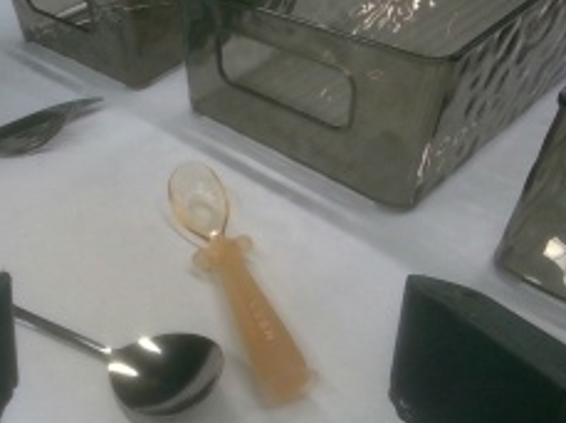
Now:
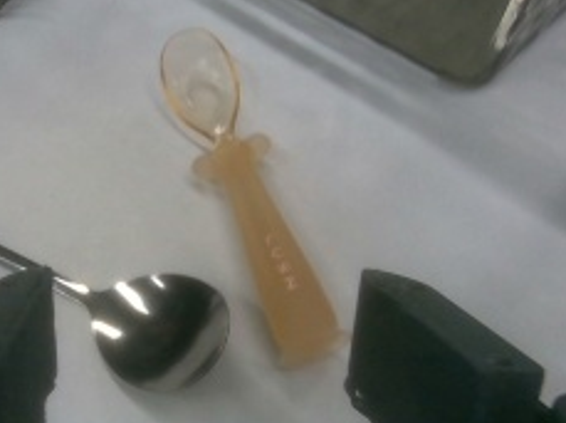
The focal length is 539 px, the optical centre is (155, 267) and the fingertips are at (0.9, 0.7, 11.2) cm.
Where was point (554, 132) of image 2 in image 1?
[463, 242]
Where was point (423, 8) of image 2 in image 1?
[362, 158]
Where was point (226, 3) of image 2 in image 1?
[217, 150]
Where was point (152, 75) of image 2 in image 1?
[160, 196]
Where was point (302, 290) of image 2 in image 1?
[279, 340]
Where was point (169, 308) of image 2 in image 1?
[174, 353]
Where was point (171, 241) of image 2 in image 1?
[174, 315]
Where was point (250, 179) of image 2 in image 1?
[238, 266]
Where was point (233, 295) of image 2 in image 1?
[226, 351]
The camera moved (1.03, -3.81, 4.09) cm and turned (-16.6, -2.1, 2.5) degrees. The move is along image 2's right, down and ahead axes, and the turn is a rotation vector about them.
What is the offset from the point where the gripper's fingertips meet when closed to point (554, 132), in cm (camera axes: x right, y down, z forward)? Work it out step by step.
Match in image 1: (463, 242)
Lens distortion: small
Without the rotation = (463, 242) rotated by (16.6, 2.1, -2.5) degrees = (505, 61)
Shift in y = 61 - 132 = -71 px
Pixels from centre = 61 - 267 = -206 px
Depth = (focal length * move down - pixels from centre * move ahead) / shift = (539 * (-3.81) - (-206) * 4.09) / (-71) = (-2053.59 - (-842.54)) / (-71) = -1211.05 / (-71) = 17.1 cm
Right of the camera ~ 12.9 cm
Down from the camera ~ -4.3 cm
Offset = (right, down, depth) - fingertips = (12.9, -4.3, 17.1) - (0.9, 0.7, 11.2) = (12.0, -5.0, 5.9) cm
Between the fingers? no
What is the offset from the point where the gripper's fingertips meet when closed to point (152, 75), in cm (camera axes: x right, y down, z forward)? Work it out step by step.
Match in image 1: (160, 196)
Lens distortion: small
Without the rotation = (160, 196) rotated by (16.6, 2.1, -2.5) degrees = (174, 25)
Shift in y = 25 - 75 = -50 px
Pixels from centre = 25 - 267 = -242 px
Depth = (focal length * move down - pixels from centre * move ahead) / shift = (539 * (-3.81) - (-242) * 4.09) / (-50) = (-2053.59 - (-989.78)) / (-50) = -1063.81 / (-50) = 21.3 cm
Right of the camera = (x - centre x) * depth / focal length = (152 - 155) * 21.3 / 539 = -0.1 cm
Down from the camera = (y - centre y) * depth / focal length = (75 - 267) * 21.3 / 539 = -7.6 cm
Offset = (right, down, depth) - fingertips = (-0.1, -7.6, 21.3) - (0.9, 0.7, 11.2) = (-1.0, -8.3, 10.1) cm
Between the fingers? no
